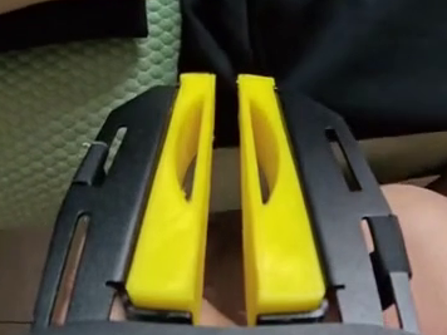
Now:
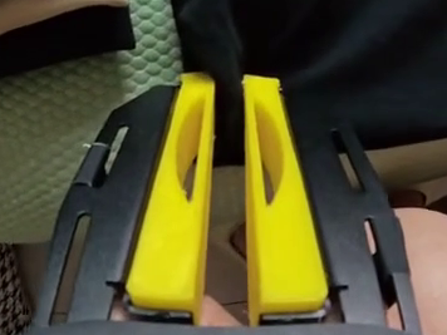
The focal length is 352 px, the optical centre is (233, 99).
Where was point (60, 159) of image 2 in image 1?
[61, 137]
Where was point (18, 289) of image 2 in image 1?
out of view
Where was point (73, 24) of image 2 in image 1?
[98, 5]
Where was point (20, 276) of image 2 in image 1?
out of view
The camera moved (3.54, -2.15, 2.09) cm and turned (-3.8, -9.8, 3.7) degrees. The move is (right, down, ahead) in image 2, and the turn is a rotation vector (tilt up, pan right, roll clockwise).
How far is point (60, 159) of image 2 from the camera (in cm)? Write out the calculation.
Same point in image 1: (61, 137)
Lens distortion: too large to triangulate
Depth by eye ≈ 19.6 cm
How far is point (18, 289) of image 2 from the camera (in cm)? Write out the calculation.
Same point in image 1: out of view, so can't triangulate
Depth by eye ≈ 61.7 cm
